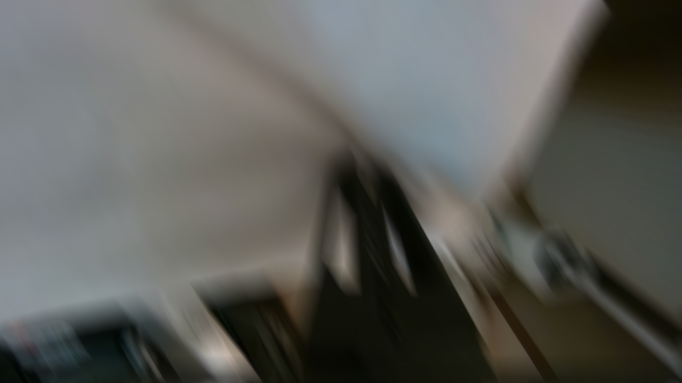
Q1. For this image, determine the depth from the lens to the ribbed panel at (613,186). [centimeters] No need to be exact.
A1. That's 40 cm.

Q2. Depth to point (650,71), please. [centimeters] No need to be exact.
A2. 36 cm, roughly.

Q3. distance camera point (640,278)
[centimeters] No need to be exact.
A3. I'd estimate 40 cm.

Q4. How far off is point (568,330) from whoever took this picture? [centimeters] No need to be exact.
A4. Point (568,330) sits about 57 cm away.

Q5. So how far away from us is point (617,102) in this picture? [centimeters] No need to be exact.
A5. Roughly 38 cm from the viewpoint.

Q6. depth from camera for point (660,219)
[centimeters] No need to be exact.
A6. 35 cm.

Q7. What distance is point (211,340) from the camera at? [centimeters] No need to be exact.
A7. Maybe 50 cm.

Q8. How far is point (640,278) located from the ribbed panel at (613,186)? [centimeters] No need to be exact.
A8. Approximately 11 cm.

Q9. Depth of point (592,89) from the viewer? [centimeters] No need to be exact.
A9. That's 42 cm.

